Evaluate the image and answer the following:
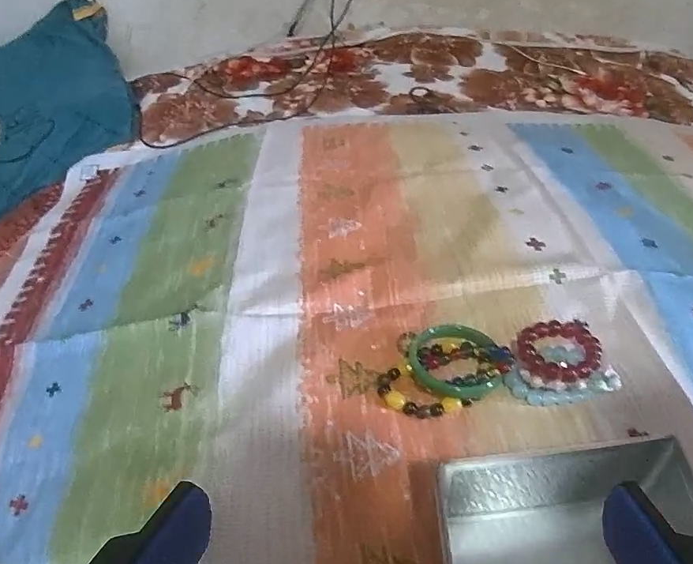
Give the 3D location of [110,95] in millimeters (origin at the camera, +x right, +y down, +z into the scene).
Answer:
(-458, -368, 809)

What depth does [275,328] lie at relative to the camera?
397 millimetres

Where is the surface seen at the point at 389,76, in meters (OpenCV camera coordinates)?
(0.070, -0.388, 0.853)

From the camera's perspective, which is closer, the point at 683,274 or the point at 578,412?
the point at 578,412

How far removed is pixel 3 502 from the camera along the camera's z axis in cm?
27.8

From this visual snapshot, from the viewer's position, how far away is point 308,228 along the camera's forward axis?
0.507m

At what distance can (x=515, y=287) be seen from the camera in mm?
410

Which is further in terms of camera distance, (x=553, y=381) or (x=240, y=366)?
(x=240, y=366)

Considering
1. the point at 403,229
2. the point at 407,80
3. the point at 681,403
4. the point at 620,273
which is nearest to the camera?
the point at 681,403

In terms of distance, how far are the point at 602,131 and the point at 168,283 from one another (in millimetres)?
685

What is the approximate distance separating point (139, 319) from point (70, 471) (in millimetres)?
159

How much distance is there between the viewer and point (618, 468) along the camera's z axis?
0.745 feet

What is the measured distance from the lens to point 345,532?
0.835 feet

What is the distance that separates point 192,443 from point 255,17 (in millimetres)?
919

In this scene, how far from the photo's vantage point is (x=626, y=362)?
1.097 feet

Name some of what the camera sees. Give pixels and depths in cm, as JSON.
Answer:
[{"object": "open tin", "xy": [556, 535], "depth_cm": 23.6}]

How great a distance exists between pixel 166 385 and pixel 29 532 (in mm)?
161

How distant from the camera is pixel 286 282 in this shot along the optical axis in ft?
1.454
